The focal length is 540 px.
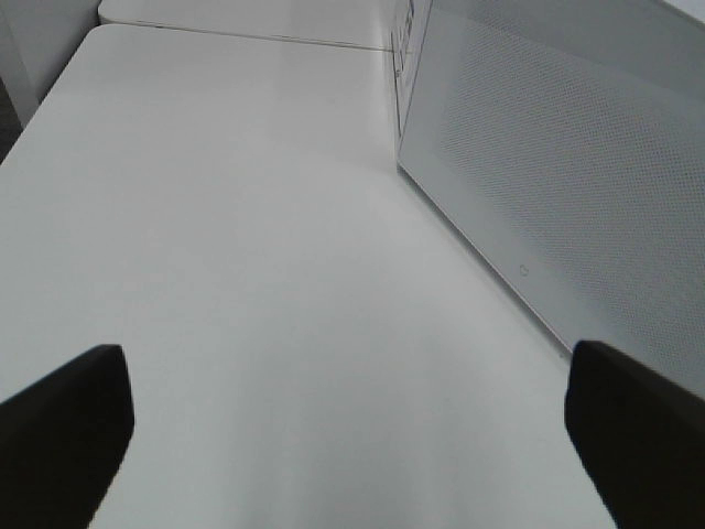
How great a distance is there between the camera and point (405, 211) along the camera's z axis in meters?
0.450

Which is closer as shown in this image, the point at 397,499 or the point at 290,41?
the point at 397,499

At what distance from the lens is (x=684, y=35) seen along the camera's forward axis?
250 mm

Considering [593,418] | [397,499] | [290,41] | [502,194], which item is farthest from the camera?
[290,41]

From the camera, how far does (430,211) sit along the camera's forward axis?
45.3 centimetres

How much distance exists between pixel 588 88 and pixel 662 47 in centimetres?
4.7

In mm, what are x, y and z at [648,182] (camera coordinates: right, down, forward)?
(156, -30, 287)

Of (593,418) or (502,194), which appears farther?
(502,194)

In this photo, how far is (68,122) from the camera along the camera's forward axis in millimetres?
497

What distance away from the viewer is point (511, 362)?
1.180ft

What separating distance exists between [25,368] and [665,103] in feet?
1.260

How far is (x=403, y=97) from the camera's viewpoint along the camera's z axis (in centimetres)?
49.4

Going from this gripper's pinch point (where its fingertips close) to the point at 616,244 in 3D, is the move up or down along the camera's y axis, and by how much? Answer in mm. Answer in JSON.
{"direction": "up", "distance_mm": 30}

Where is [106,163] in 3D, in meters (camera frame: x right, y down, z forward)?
(-0.206, -0.065, 0.462)

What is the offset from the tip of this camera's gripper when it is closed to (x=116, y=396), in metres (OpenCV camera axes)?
(-0.048, 0.000, -0.008)

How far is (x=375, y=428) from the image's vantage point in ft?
1.061

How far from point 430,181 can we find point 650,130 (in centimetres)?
20.8

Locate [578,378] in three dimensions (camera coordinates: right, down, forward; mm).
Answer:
(48, 29, 116)

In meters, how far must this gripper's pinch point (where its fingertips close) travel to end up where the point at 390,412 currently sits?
0.223

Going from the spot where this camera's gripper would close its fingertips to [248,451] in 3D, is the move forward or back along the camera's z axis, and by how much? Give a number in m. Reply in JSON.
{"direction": "forward", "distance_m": 0.188}

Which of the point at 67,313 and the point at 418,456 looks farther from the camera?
the point at 67,313

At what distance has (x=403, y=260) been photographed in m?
0.412

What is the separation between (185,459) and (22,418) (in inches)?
9.44

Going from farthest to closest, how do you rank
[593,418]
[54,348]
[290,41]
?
[290,41]
[54,348]
[593,418]

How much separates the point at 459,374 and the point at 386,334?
0.054m

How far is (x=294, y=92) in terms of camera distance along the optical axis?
56.0cm

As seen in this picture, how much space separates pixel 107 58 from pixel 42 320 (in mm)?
329
